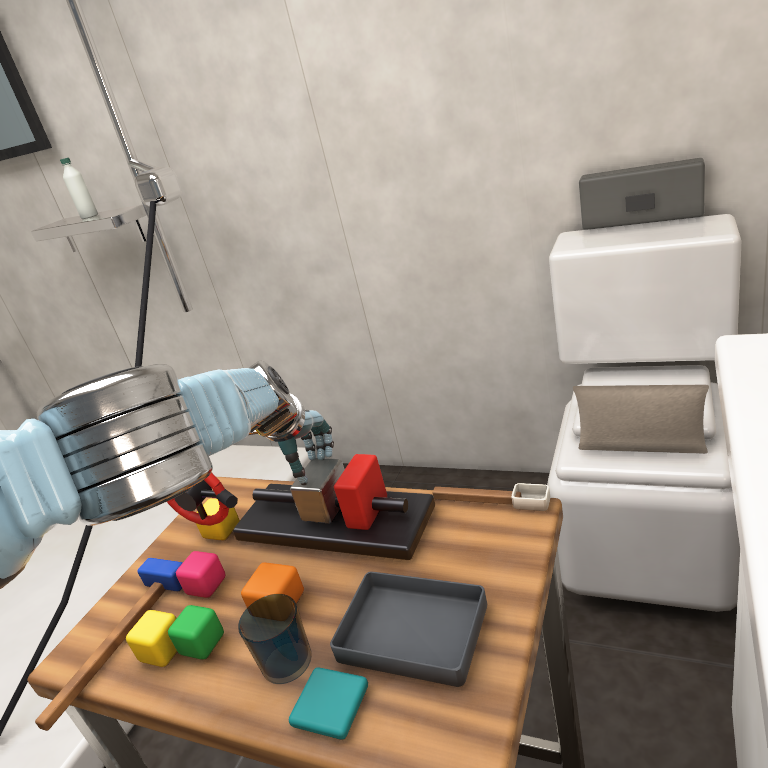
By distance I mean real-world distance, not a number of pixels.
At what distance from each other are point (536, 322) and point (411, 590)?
51.70 inches

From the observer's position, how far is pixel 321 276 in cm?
214.4

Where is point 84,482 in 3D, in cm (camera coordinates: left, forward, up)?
(19.1, 39.3, -6.3)

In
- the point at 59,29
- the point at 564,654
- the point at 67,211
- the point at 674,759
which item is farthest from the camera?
the point at 67,211

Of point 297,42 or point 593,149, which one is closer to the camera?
point 593,149

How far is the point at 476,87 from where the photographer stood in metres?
1.663

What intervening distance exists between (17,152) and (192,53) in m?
0.857

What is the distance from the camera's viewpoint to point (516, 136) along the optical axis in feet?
5.541

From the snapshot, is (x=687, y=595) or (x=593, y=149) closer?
(x=687, y=595)

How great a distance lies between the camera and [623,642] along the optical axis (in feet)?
5.128

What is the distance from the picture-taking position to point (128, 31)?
1.943 metres

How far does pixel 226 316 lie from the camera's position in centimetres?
239.3

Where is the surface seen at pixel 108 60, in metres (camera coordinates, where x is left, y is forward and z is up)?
(0.900, 2.020, 1.057)

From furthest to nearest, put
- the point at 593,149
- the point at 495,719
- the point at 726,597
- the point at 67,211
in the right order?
the point at 67,211 > the point at 593,149 > the point at 726,597 > the point at 495,719

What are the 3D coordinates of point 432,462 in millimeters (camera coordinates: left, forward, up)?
(-187, 2390, -303)

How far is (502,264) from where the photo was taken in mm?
1887

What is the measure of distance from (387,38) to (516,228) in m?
0.629

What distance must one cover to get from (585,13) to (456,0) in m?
0.324

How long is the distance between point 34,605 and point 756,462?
2165mm

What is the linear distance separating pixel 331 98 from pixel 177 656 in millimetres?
1575

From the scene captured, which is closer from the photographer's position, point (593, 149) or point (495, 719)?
point (495, 719)

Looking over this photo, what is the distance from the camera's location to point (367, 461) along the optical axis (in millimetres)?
900

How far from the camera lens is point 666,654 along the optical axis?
1.509 meters
